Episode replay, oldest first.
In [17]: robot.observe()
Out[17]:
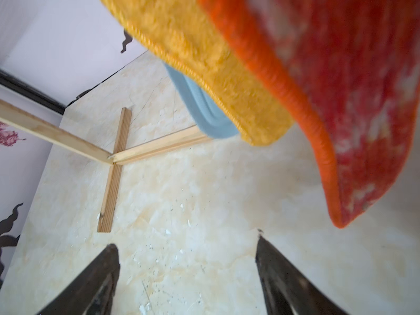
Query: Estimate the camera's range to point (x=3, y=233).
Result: Roughly 53.3 cm from the viewpoint.
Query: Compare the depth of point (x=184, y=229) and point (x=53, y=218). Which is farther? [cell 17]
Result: Point (x=53, y=218) is further.
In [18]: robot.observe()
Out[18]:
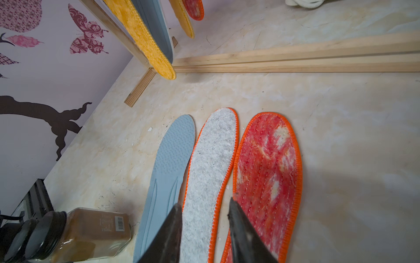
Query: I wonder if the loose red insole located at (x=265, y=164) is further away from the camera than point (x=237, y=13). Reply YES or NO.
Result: NO
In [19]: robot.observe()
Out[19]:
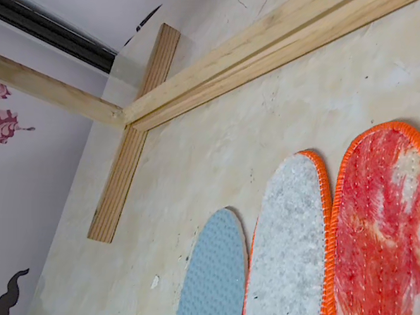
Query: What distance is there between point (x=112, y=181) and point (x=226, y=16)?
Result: They're about 22.3 cm apart.
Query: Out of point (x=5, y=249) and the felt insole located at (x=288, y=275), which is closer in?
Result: Closer: the felt insole located at (x=288, y=275)
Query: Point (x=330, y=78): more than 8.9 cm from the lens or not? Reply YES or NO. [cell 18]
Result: YES
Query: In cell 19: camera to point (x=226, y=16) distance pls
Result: It's roughly 48.9 cm from the lens.
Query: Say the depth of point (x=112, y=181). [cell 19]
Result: 55.8 cm or so.
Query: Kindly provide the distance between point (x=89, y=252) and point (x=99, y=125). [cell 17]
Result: About 32.7 cm apart.
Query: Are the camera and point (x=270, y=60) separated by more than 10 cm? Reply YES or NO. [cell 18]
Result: YES
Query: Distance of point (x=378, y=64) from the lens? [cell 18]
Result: It's roughly 16.4 cm from the lens.
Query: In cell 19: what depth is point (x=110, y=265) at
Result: About 52.0 cm from the camera.
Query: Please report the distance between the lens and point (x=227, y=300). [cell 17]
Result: Depth: 21.0 cm.
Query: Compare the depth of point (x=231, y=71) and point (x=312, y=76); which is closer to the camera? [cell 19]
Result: Looks like point (x=312, y=76).
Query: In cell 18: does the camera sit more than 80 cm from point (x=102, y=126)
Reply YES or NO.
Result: NO
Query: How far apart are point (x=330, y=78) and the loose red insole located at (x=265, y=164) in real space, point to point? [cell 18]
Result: They're about 13.9 cm apart.
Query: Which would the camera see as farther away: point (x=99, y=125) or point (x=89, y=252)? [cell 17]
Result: Point (x=99, y=125) is further away.
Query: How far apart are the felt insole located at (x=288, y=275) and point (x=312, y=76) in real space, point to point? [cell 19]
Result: It comes to 13.5 cm.
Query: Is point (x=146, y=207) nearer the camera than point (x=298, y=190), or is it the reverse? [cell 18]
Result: Point (x=298, y=190) sits closer.
